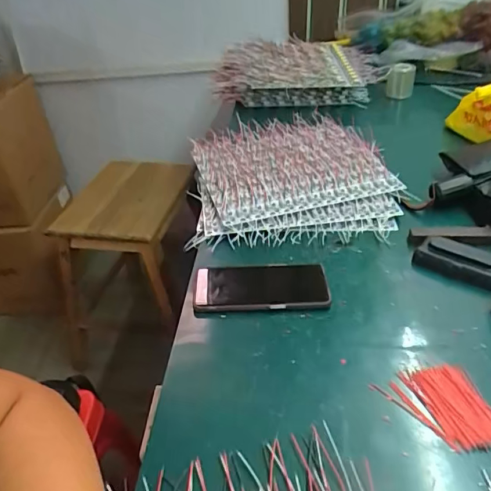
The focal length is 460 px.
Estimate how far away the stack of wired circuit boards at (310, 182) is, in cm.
78.5
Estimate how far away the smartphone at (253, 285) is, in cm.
57.3
